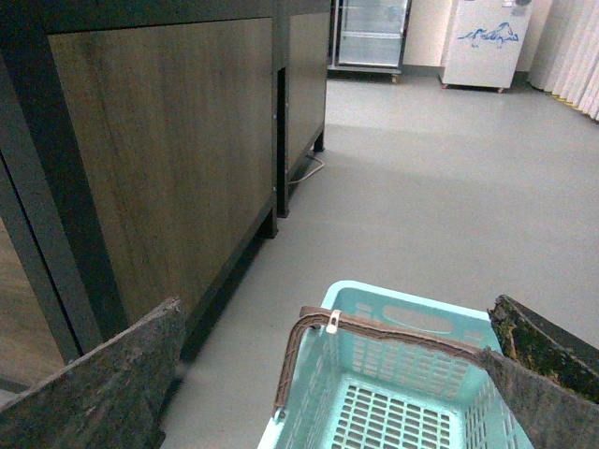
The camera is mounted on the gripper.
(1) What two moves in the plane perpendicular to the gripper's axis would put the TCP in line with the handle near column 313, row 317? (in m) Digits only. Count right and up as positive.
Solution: (0.004, -0.204)
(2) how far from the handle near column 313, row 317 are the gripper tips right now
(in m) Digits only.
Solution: 0.292
